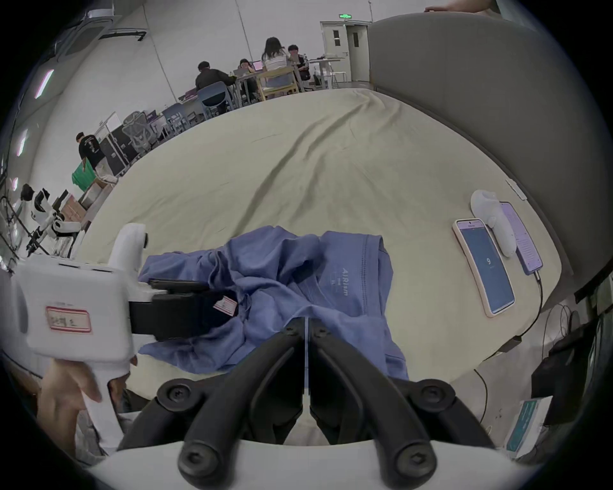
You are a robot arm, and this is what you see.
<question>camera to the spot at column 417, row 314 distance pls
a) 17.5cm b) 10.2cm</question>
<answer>a</answer>
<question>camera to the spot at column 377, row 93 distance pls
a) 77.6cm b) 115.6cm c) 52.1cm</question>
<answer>a</answer>
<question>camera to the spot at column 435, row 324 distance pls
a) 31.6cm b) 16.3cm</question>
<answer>b</answer>
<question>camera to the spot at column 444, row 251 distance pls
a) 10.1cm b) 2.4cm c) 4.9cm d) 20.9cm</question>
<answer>d</answer>
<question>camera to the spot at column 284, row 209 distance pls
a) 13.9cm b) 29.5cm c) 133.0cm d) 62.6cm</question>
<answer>b</answer>
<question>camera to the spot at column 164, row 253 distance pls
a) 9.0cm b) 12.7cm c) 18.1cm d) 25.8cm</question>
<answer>d</answer>
